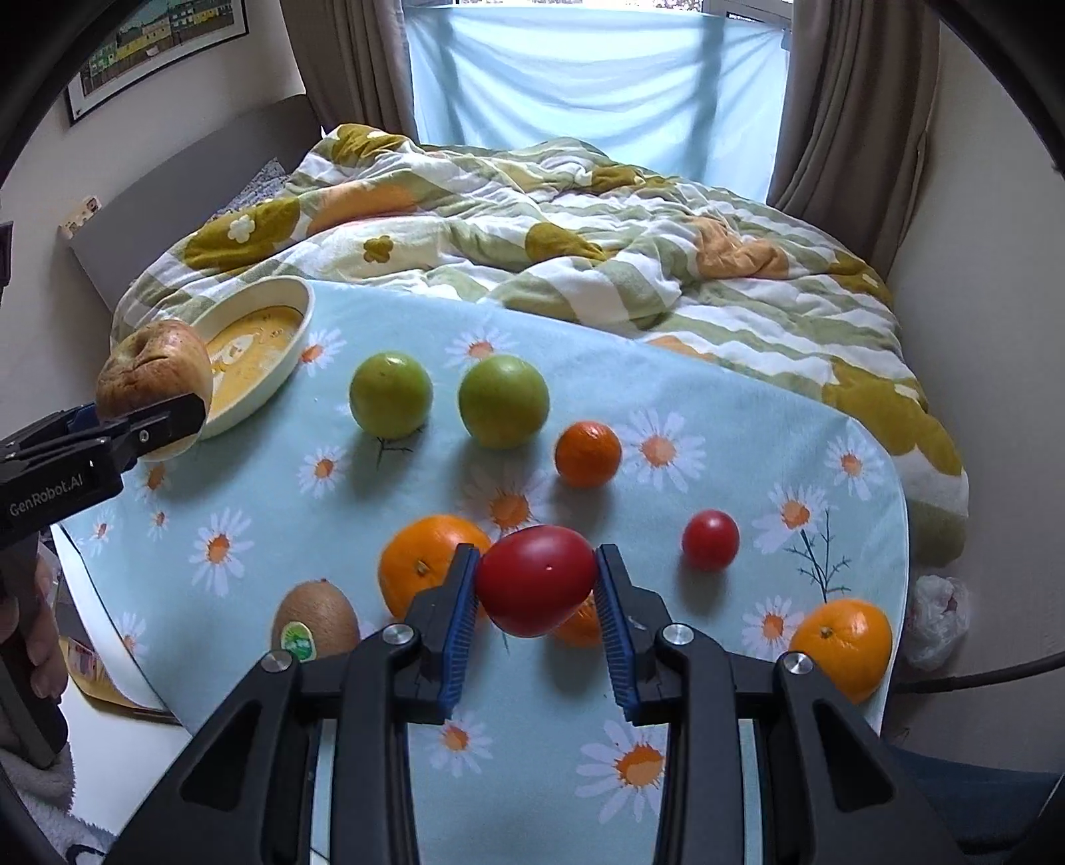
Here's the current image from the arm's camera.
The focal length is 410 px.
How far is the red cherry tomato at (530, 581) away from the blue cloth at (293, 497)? 20.7 centimetres
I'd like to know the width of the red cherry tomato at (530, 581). 3.4 centimetres
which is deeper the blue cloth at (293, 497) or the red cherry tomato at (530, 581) the blue cloth
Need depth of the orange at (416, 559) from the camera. 16.7 centimetres
